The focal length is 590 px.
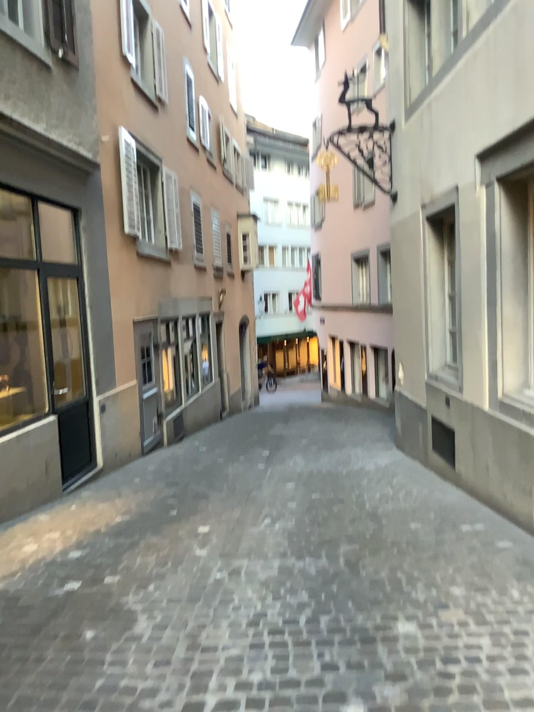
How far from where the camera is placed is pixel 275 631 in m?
2.85

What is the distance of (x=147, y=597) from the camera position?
3328mm

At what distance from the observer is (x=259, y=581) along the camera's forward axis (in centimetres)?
346

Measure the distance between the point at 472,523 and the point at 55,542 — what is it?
2.94 meters

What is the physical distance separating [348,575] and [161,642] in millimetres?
1184

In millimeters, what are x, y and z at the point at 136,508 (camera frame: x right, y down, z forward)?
(-1058, 1313, 4824)

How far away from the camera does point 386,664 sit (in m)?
2.51

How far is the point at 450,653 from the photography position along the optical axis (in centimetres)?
259

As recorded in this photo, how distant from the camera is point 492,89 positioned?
14.4 feet

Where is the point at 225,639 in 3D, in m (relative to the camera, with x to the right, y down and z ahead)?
(-0.19, 1.38, 2.81)

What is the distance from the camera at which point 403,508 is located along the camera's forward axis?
4.50 meters

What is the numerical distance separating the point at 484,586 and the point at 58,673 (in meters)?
2.20

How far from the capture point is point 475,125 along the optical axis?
4.68m

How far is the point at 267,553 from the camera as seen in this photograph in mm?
3898

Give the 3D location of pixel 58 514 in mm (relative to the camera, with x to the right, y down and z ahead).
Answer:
(-1653, 1326, 4707)
